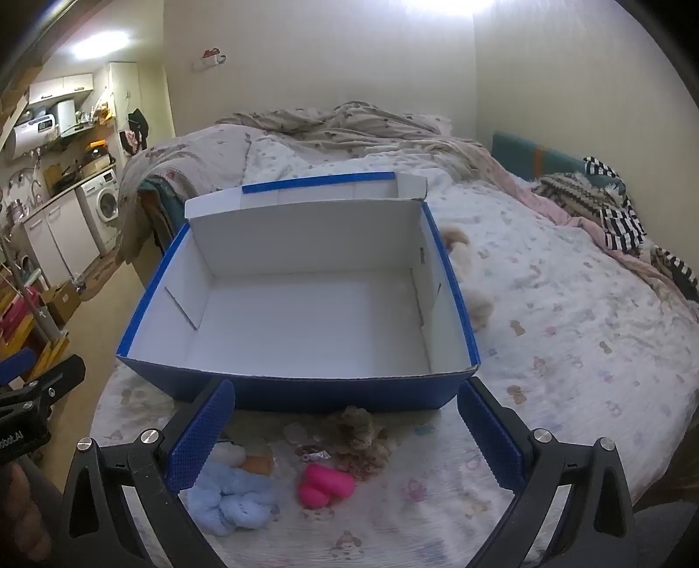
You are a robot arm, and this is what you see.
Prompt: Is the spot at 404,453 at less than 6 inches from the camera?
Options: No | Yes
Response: No

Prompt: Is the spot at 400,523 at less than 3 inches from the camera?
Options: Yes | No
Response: No

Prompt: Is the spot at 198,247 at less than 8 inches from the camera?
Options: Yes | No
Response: No

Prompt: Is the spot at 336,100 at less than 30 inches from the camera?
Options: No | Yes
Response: No

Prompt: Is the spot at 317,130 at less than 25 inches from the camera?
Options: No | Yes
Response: No

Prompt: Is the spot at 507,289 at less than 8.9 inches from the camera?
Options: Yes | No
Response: No

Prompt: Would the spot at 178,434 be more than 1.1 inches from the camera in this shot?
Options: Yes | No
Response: Yes

